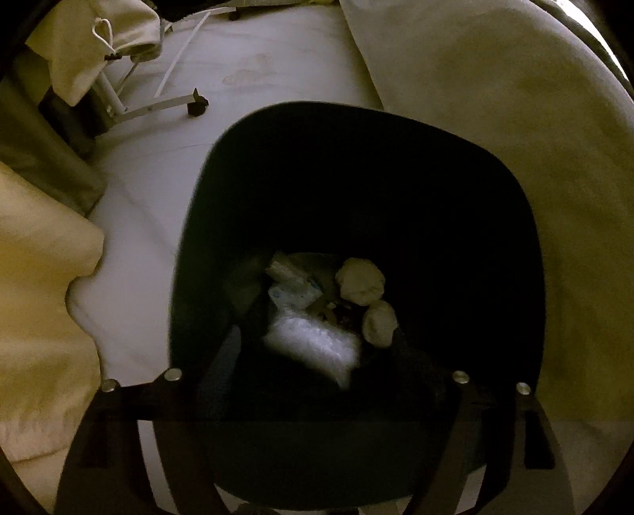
What distance separates the point at 286,56 from the camera? (Unit: cm) A rough figure will do. About 49 centimeters
Depth estimate for the black bin at 357,166, please. (Unit: cm) A rough figure will do. About 16 centimeters
Tell me the distance from the camera to the point at 117,292. (Unit: cm) A rough figure will do. About 34 centimeters
How far do you reckon the black bin at 357,166 is from the point at 170,75? (Unit: cm) A rough figure will do. About 69 centimeters
What's the range from the camera to the point at 223,141? (Unit: cm) A rough figure will do. About 10 centimeters
For this image, is the camera closer to the point at 170,75 or not, when compared with the point at 149,209? No
Need depth of the point at 499,113 from the camera. (Unit: cm) A rough figure will do. About 14 centimeters
